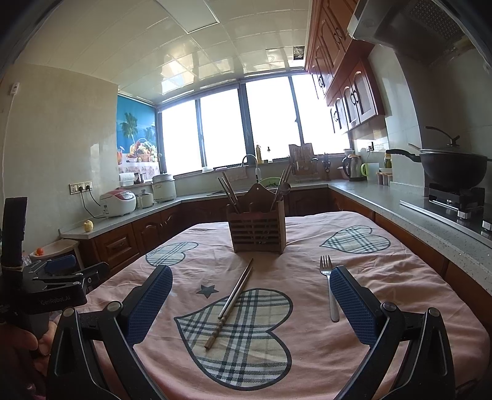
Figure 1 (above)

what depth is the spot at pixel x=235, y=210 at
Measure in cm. 54.0 centimeters
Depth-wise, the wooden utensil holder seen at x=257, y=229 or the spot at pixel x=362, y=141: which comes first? the wooden utensil holder seen at x=257, y=229
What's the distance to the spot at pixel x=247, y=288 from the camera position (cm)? 34.9 centimeters
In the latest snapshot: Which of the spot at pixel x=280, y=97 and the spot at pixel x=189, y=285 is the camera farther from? the spot at pixel x=280, y=97
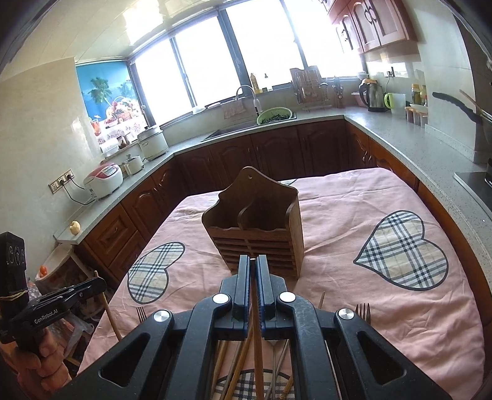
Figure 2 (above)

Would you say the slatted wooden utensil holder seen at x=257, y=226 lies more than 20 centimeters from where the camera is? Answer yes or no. yes
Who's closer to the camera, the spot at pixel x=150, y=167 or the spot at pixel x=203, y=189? the spot at pixel x=150, y=167
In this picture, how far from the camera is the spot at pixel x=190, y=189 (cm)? 183.5 centimeters
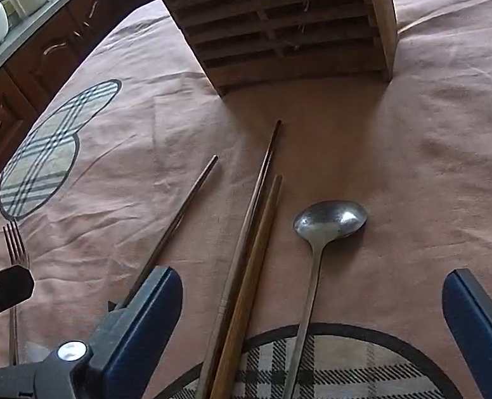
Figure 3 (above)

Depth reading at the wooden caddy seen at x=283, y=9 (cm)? 22.3 centimeters
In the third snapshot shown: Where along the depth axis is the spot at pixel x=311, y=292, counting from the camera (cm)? 16.9 centimeters
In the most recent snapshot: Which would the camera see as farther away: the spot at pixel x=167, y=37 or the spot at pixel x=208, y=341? the spot at pixel x=167, y=37
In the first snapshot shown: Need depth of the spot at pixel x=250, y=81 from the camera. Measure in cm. 213.8 centimeters
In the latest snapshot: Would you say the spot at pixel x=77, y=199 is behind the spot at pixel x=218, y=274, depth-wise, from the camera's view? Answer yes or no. yes
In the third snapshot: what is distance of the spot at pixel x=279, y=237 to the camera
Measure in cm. 19.8 centimeters
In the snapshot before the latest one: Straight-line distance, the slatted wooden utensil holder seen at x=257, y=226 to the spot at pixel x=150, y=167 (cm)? 140.8 centimeters
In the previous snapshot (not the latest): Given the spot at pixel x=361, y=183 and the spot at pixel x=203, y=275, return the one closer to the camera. the spot at pixel x=203, y=275
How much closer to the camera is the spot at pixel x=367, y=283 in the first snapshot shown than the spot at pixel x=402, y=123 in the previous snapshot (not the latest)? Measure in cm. 45.1 centimeters
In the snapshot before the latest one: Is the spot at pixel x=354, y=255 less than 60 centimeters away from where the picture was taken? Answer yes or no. yes
